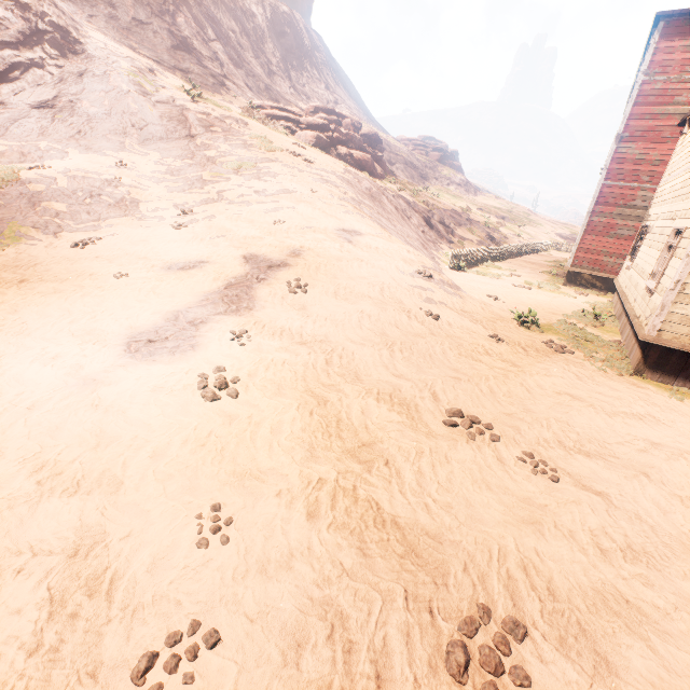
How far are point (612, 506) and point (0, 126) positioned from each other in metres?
23.8

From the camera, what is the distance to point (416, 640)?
2662 mm

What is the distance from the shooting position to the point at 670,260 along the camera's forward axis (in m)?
8.28

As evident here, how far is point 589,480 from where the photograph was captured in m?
4.68

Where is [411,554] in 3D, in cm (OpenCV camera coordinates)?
(64, 202, 332)

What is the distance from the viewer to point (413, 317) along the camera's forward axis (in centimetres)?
878

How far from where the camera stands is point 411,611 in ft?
9.33

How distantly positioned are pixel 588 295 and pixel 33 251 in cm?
2193

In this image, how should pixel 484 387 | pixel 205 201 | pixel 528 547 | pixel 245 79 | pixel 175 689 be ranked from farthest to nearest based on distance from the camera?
pixel 245 79, pixel 205 201, pixel 484 387, pixel 528 547, pixel 175 689

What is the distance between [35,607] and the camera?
2.53m

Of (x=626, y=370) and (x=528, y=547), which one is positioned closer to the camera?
(x=528, y=547)

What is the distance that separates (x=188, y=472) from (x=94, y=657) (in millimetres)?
1665

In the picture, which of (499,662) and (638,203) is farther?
(638,203)

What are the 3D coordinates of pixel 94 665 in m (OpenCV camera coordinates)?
(-1.67, 2.14, 2.30)

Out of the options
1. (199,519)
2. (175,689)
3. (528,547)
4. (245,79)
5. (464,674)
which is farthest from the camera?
(245,79)

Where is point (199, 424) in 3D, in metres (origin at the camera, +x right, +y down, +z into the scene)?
(-1.93, 1.05, 4.59)

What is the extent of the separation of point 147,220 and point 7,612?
1225cm

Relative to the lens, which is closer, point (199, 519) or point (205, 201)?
point (199, 519)

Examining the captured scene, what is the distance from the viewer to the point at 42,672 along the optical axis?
2.22 m

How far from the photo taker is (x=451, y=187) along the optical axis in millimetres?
54469

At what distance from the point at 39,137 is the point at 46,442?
17543 mm

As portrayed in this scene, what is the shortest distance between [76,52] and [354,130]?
70.6ft

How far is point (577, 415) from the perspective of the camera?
245 inches
